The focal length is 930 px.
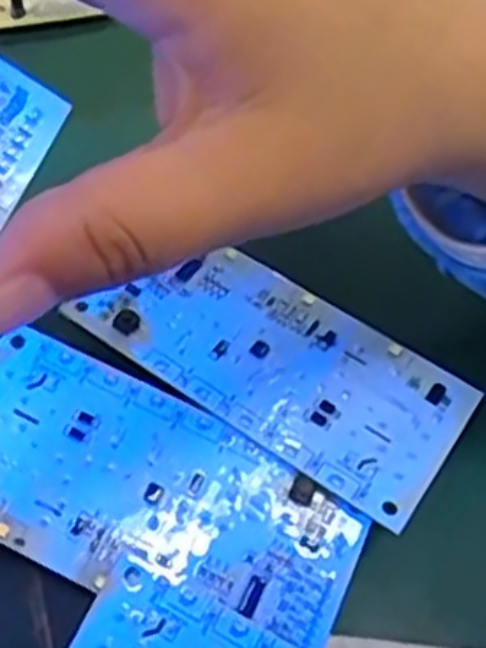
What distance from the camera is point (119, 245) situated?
14.1 cm

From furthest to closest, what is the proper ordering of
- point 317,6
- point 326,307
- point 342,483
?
1. point 326,307
2. point 342,483
3. point 317,6

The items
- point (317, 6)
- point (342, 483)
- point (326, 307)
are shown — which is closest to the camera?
point (317, 6)

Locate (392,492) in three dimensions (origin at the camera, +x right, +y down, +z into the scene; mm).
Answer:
(39, 44, 256)

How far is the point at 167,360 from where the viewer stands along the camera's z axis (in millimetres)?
273

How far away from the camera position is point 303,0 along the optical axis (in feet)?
0.470

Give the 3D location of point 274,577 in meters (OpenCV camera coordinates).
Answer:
(0.008, 0.066, 0.252)

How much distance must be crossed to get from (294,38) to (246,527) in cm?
14.9

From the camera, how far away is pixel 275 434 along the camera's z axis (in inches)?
10.32

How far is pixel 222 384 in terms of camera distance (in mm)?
271

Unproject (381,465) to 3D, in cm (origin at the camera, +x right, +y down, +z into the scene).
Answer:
(3.7, 3.8, 26.1)

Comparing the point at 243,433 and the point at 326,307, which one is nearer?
the point at 243,433

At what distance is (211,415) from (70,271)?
13.1 centimetres

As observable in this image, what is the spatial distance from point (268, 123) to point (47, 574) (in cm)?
15.1

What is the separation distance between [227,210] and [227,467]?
0.129 meters

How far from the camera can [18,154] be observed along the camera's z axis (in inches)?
5.76

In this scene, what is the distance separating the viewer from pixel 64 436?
0.854 ft

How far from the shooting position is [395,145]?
0.162 meters

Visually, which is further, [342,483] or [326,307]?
[326,307]

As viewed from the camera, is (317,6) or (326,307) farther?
(326,307)

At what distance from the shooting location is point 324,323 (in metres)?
0.287

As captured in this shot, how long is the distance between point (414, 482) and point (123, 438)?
7.9 cm
